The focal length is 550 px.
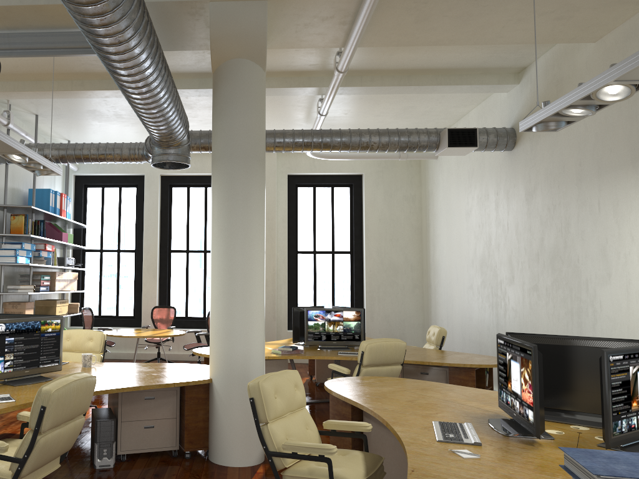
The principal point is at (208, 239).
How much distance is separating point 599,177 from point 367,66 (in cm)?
294

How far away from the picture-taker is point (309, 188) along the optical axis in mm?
19539

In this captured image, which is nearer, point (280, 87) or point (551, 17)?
point (551, 17)

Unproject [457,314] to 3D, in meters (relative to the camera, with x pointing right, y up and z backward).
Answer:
(4.25, -1.28, -9.47)

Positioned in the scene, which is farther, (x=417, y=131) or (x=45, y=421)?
(x=417, y=131)

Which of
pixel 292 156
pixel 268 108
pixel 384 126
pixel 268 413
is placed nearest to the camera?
pixel 268 413

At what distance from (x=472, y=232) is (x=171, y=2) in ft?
20.6

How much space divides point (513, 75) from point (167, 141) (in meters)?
4.70

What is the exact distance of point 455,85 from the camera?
740 centimetres

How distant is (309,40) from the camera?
574cm

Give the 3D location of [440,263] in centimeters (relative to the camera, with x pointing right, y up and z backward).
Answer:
(431, -45, -1029)

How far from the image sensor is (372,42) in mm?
5774

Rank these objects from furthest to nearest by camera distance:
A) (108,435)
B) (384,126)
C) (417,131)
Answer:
(384,126), (417,131), (108,435)

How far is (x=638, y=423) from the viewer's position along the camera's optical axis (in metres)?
3.00

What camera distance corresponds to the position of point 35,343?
16.1 feet

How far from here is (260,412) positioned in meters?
3.46

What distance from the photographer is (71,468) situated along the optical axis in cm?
480

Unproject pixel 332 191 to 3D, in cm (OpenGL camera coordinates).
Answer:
(266, 104, -1194)

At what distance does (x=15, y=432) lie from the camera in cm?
591

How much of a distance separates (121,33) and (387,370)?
14.9 feet

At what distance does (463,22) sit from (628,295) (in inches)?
118

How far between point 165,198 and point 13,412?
6.24 meters

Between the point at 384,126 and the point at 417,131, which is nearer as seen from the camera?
the point at 417,131
